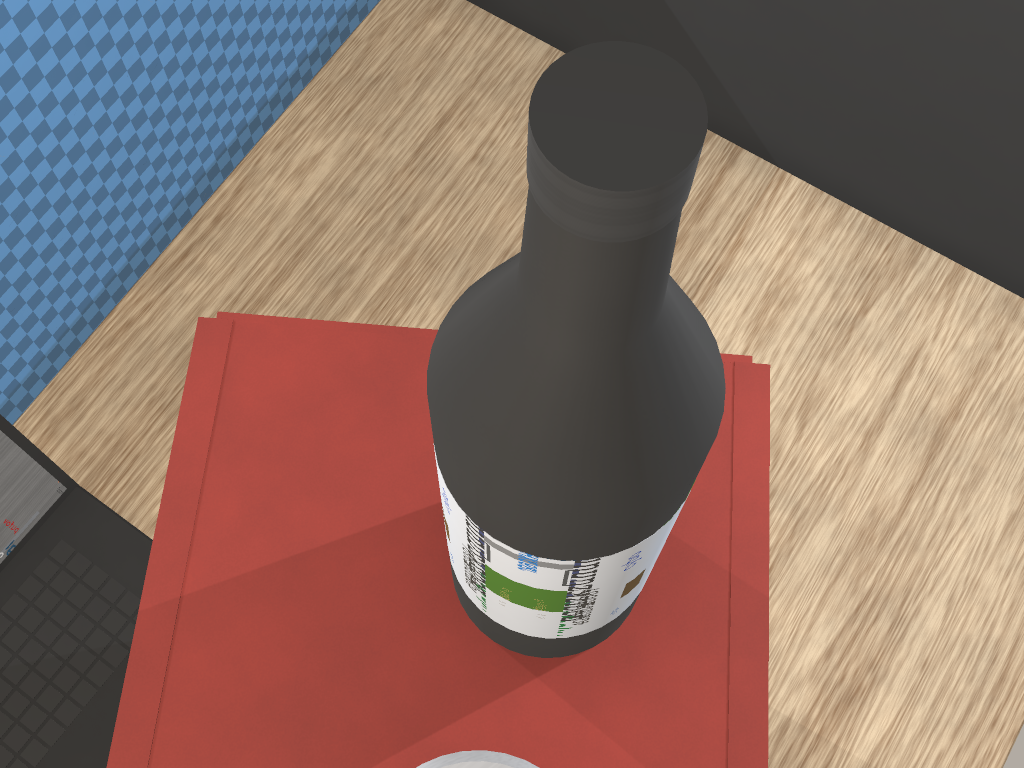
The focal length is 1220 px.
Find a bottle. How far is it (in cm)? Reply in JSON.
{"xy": [579, 363], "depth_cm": 25.9}
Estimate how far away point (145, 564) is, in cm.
103.2
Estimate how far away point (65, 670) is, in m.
1.00
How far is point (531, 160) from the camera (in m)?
0.21
